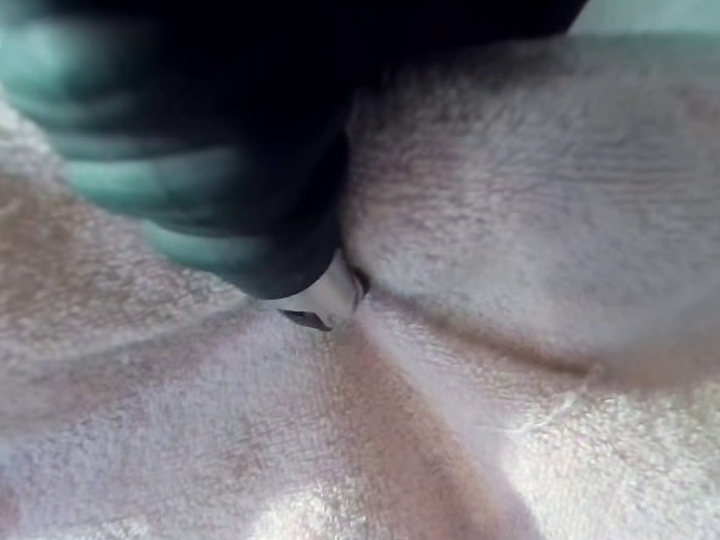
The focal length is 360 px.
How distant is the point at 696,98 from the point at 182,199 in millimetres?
134

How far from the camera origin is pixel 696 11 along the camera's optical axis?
11.4cm

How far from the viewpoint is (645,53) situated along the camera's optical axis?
0.363ft

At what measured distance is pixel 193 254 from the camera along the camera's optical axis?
67mm

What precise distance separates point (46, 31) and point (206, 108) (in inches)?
0.62

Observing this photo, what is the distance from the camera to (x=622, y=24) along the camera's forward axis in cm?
10.6

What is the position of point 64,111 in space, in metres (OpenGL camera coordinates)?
(-0.033, 0.018, -0.038)

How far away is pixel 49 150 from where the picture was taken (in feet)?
0.274

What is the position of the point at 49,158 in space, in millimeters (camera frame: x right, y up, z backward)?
(-73, 26, -81)

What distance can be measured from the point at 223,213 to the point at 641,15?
0.423ft

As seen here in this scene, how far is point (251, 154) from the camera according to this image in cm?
4.8

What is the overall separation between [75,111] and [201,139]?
0.043 feet

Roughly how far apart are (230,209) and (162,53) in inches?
0.78

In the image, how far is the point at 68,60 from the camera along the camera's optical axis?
35 millimetres

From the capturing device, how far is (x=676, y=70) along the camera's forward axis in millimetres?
102

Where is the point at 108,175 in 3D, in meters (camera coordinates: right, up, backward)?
(-0.032, 0.012, -0.045)

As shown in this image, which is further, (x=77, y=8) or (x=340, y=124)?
(x=340, y=124)

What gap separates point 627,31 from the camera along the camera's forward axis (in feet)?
0.353
